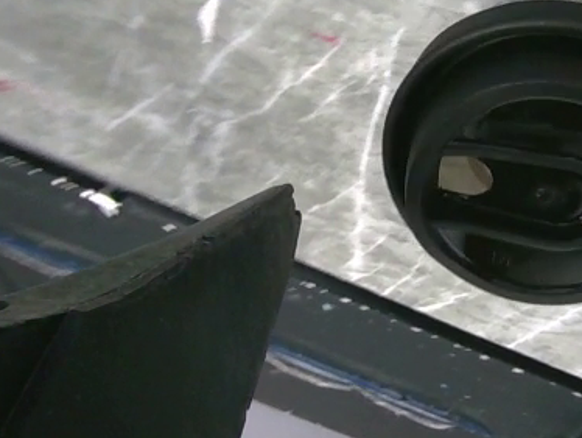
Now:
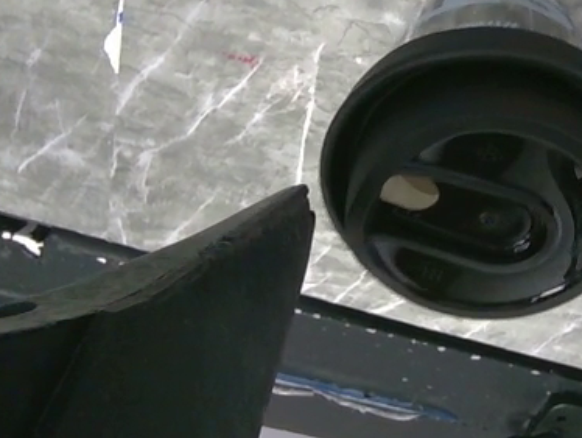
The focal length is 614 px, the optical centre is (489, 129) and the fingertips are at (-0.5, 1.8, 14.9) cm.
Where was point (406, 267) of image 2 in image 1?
[462, 244]
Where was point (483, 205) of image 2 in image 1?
[540, 182]
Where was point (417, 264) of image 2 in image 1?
[473, 245]
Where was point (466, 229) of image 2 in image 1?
[522, 209]
